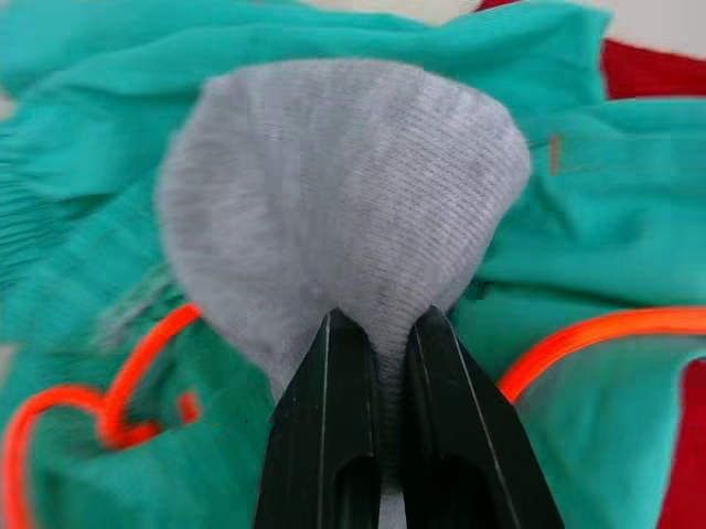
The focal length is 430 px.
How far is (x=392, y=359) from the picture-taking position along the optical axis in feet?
0.233

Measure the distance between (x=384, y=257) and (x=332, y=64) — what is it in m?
0.041

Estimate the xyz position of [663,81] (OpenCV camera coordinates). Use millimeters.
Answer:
(94, -54, 132)

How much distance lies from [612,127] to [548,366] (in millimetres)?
77

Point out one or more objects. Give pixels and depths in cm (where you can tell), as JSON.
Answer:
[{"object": "socks", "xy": [343, 198], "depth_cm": 7.5}, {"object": "shorts", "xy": [100, 144]}]

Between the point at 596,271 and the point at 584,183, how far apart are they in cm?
2.8

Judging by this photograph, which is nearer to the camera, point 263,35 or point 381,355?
point 381,355

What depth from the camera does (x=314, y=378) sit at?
0.067 meters

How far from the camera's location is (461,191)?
2.82 inches

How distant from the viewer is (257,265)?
0.101 metres

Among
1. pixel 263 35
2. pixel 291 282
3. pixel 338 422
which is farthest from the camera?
pixel 263 35

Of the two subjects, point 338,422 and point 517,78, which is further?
point 517,78

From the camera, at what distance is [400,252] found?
7.0 cm

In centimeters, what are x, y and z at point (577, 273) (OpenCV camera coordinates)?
(5.7, 0.4, 11.1)

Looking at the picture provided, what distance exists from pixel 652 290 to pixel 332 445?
91 mm

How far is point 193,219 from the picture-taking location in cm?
10.4

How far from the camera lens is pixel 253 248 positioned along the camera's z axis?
101 mm

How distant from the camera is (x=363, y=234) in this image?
72 mm
